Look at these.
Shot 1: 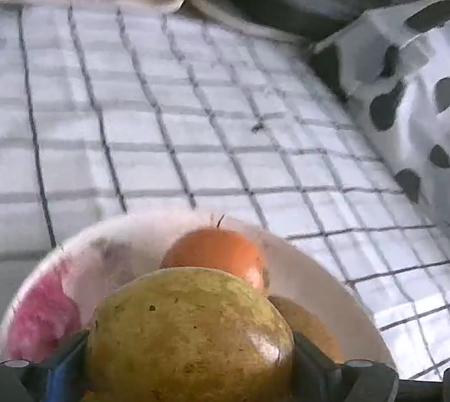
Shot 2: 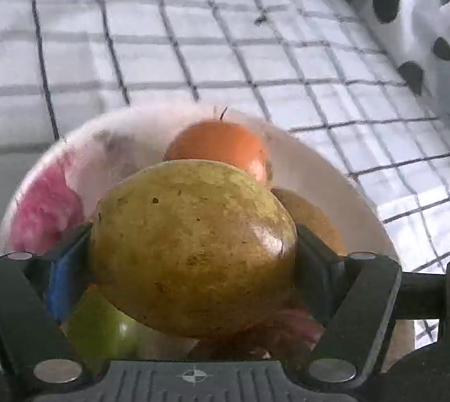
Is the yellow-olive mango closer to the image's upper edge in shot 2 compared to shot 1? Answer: yes
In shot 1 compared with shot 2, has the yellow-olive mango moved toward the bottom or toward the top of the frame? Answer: toward the bottom
